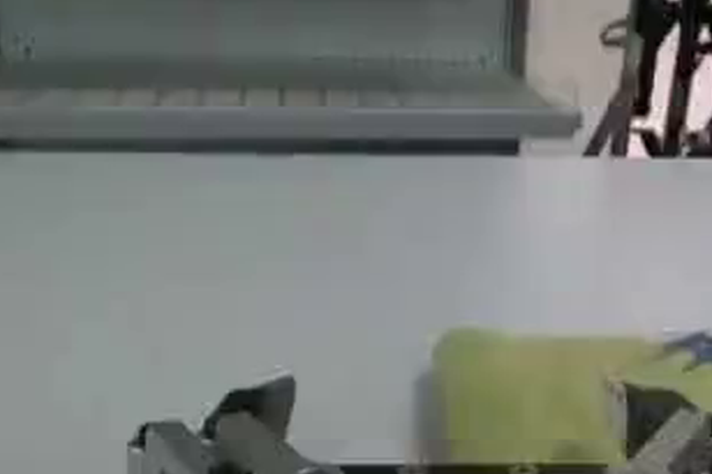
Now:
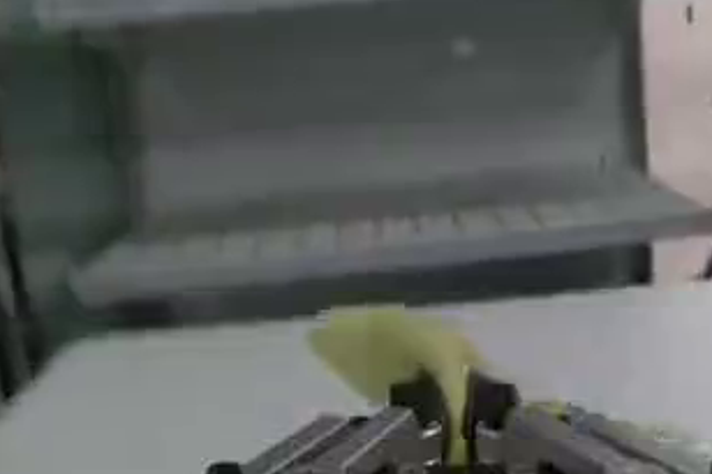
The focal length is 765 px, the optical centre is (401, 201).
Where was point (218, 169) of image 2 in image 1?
[80, 22]
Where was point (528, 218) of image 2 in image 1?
[395, 104]
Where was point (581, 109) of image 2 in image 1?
[466, 7]
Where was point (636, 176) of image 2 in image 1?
[514, 79]
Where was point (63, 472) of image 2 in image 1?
out of view
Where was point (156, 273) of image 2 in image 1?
out of view
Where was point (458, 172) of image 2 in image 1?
[336, 56]
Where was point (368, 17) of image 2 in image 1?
out of view
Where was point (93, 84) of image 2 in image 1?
out of view
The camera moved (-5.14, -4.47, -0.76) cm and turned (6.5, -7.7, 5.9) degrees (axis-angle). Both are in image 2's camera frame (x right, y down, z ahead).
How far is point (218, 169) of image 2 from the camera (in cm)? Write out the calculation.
In image 1: (80, 22)
Lens distortion: small
Without the rotation = (80, 22) rotated by (-6.5, 7.7, -5.9) degrees = (188, 144)
Disparity in x = 188 - 218 = -30 px
Pixels from centre = 188 - 401 = -213 px
Depth = (focal length * move right - pixels from centre * move ahead) / disparity = (765 * (-5.14) - (-213) * (-0.76)) / (-30) = (-3932.1 - 161.88) / (-30) = -4093.98 / (-30) = 136.5 cm
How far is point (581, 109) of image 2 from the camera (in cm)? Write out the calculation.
In image 1: (466, 7)
Lens distortion: small
Without the rotation = (466, 7) rotated by (-6.5, 7.7, -5.9) degrees = (553, 84)
Disparity in x = 553 - 581 = -28 px
Pixels from centre = 553 - 401 = 152 px
Depth = (focal length * move right - pixels from centre * move ahead) / disparity = (765 * (-5.14) - 152 * (-0.76)) / (-28) = (-3932.1 - (-115.52)) / (-28) = -3816.58 / (-28) = 136.3 cm
